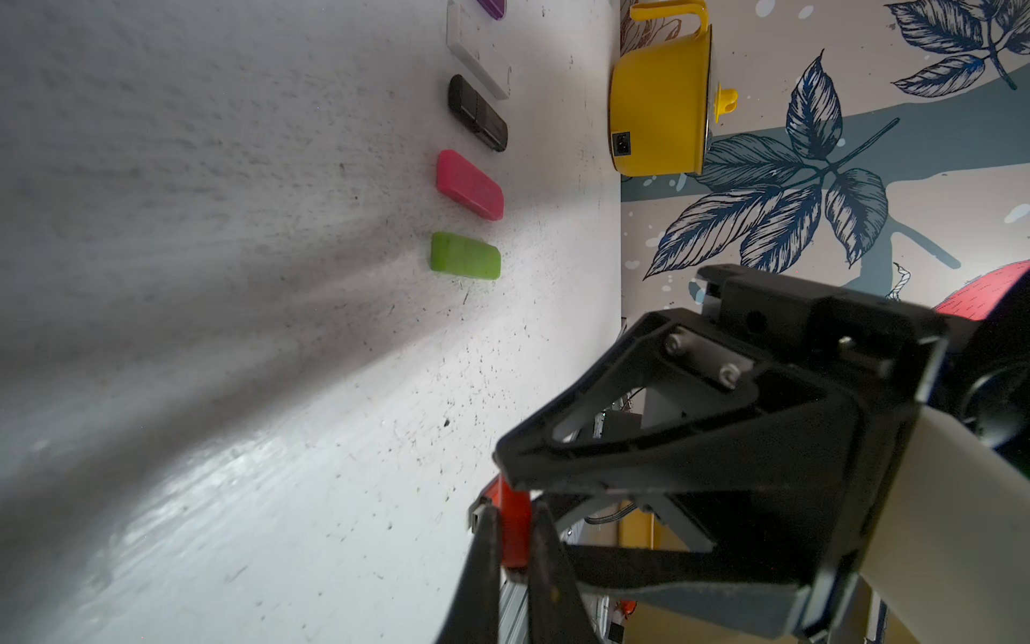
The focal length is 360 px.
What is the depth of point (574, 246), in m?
0.39
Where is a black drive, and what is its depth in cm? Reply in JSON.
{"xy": [477, 114], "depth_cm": 19.2}
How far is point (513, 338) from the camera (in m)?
0.26
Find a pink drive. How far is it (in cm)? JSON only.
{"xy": [470, 184], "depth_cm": 18.8}
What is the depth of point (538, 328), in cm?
30.4
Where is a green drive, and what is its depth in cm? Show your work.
Position in the image: (466, 255)
Opposite edges: (462, 276), (469, 238)
Span in pixels = √((469 - 462)² + (276 - 238)²) = 39 px
True span ≈ 1.9 cm
Depth = focal length × true span / span in pixels = 360 × 1.9 / 39 = 17.5 cm
